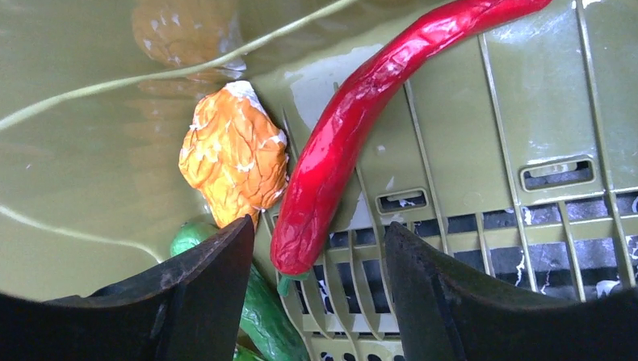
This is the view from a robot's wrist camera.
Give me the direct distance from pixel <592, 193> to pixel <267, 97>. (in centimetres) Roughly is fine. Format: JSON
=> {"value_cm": 15}
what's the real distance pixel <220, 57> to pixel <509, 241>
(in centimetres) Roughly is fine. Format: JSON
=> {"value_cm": 15}
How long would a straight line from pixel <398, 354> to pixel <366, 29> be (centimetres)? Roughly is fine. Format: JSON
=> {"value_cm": 17}
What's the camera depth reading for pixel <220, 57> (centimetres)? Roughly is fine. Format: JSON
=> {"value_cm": 15}
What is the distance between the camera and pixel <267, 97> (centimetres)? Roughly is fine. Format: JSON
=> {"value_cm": 18}
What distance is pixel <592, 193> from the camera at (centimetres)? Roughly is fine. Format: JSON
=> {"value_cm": 13}
